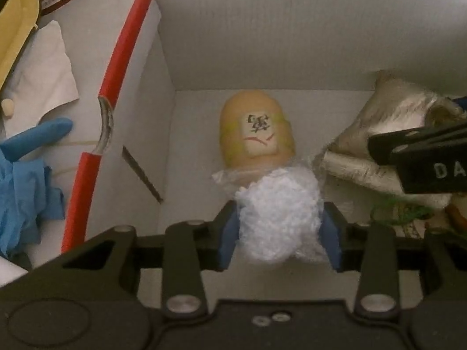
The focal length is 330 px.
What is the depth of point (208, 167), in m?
0.225
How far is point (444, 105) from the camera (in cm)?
18.5
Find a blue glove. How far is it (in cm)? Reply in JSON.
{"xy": [19, 192], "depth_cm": 16.9}
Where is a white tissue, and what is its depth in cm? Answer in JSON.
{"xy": [46, 69], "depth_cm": 25.7}
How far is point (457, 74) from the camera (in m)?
0.248
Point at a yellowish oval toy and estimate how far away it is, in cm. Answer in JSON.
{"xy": [255, 135], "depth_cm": 18.6}
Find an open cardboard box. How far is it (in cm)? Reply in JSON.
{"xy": [333, 25], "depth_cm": 21.2}
